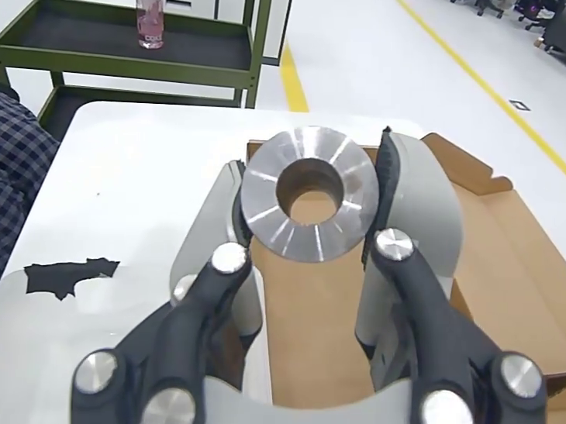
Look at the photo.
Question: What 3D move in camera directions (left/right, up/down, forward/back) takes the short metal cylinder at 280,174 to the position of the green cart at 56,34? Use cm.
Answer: left 75.3 cm, then up 37.1 cm, then forward 90.1 cm

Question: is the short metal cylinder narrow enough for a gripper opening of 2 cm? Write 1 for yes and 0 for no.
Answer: 0

